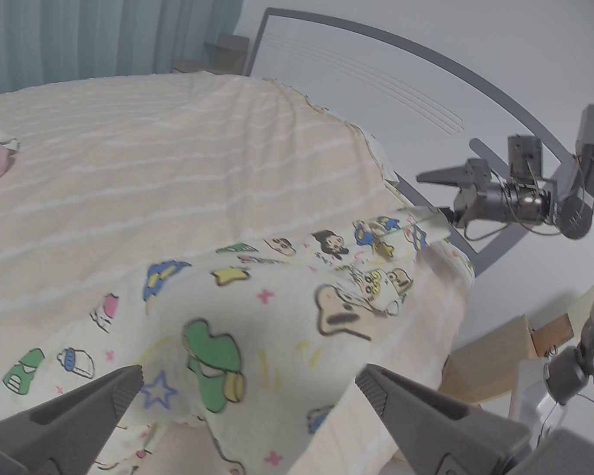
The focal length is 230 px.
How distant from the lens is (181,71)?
3.469 ft

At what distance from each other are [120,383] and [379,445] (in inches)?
10.93

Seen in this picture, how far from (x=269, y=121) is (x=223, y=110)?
0.480 ft

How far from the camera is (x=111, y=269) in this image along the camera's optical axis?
0.189 meters

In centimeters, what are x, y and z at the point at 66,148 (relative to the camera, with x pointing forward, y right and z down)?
(27.8, -42.9, -19.0)

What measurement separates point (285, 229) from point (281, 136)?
11.03 inches

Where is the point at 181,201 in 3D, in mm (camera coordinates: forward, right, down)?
(304, -168, -57)

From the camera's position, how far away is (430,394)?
0.192 feet

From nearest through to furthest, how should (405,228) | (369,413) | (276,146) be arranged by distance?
(369,413), (405,228), (276,146)

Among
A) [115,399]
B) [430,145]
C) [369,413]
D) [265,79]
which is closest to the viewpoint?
[115,399]

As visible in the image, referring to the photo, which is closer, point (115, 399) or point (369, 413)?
point (115, 399)

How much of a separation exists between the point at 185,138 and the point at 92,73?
1071 mm

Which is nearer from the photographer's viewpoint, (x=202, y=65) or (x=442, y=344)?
(x=442, y=344)

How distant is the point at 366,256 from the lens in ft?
1.031

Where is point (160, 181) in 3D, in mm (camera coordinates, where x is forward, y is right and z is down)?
(315, -215, -96)

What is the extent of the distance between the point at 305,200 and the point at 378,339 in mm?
265

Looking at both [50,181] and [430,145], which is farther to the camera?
[430,145]

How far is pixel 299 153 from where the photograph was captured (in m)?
0.496

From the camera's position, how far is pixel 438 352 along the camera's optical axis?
327 mm

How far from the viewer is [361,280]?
26.5cm

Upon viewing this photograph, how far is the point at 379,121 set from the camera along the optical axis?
78.2 cm

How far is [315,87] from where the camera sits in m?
0.903

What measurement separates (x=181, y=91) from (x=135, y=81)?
0.266 meters
